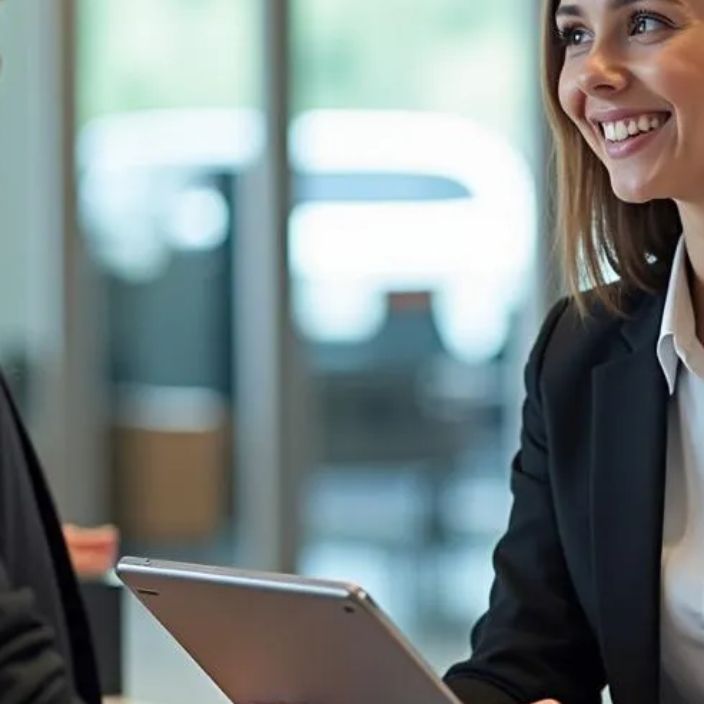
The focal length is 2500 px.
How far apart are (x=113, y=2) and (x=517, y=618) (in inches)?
158

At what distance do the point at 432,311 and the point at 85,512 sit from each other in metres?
1.69

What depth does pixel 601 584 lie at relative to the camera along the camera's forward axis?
2.52m

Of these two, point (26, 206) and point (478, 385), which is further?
point (26, 206)

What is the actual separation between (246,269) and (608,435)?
3.29 metres

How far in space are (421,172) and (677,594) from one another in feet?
9.17

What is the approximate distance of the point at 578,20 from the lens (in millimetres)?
2633

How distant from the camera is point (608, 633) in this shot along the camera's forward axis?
8.29 ft

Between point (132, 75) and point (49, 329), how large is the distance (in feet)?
2.48

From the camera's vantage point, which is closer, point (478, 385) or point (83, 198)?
point (478, 385)

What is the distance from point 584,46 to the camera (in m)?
2.63

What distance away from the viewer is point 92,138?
6.47m

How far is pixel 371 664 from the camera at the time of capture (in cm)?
193

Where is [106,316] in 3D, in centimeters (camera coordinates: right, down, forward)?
(-64, -9, 653)

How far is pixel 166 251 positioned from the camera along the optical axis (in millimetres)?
6187

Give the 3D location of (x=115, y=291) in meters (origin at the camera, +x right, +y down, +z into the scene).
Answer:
(-0.61, -0.16, 6.47)

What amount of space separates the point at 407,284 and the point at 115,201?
1327 millimetres

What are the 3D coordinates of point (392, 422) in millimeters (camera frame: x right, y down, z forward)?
(88, 153, 5427)

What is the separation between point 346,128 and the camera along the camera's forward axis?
5.50 m

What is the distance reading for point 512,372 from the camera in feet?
16.4
